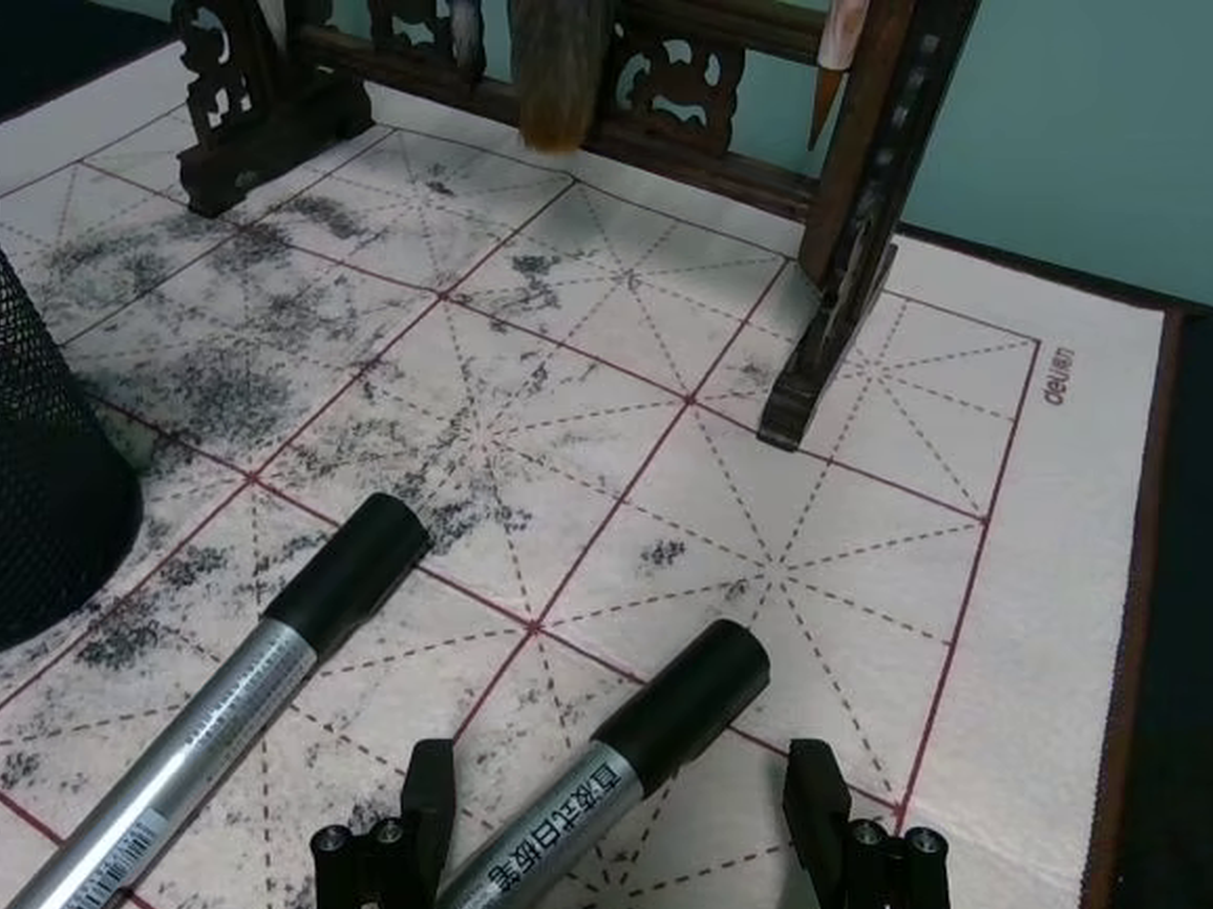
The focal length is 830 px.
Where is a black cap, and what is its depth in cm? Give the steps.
Position in the image: (674, 719)
Edge pixels: (661, 673), (716, 733)
Size in the image = √((716 − 661)² + (733 − 673)²) = 81 px
True size ≈ 1.9 cm
Distance from the camera = focal length × true size ÷ size in the image = 830 × 1.9 ÷ 81 = 19.5 cm
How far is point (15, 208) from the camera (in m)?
0.336
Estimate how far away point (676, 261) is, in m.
0.328
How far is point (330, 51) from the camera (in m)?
0.311
